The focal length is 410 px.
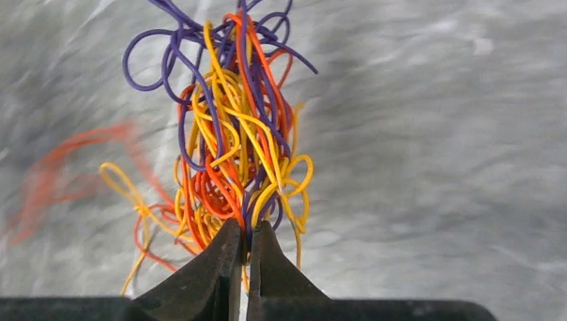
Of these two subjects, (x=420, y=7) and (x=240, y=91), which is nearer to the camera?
(x=240, y=91)

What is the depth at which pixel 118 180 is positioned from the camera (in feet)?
0.875

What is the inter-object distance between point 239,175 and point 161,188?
12.7 centimetres

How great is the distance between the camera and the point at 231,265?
3.78 inches

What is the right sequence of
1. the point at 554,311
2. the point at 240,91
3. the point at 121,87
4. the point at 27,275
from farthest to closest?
the point at 27,275, the point at 121,87, the point at 554,311, the point at 240,91

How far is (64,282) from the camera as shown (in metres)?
0.283

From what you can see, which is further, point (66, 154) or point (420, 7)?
point (66, 154)

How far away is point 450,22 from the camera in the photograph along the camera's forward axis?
0.204 m

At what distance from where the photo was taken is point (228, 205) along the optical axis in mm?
153

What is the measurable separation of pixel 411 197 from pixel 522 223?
5.0cm

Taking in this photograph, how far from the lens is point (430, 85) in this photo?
0.207m

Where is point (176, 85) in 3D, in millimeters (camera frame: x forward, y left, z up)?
(252, 66, 46)

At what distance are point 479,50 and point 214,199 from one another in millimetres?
145

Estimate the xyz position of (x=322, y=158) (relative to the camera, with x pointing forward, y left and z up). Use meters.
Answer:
(0.223, -0.021, 0.001)

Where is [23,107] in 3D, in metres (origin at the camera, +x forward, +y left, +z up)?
(0.294, 0.194, 0.040)

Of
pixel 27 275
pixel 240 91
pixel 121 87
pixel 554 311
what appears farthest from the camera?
pixel 27 275

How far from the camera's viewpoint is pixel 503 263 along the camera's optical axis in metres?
0.196

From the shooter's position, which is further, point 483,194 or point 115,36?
point 115,36

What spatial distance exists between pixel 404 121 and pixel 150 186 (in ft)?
0.521

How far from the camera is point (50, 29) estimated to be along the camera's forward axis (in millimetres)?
285

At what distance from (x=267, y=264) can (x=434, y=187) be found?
0.444 feet

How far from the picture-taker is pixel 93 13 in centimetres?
27.3

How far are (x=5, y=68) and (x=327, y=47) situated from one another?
0.812 feet
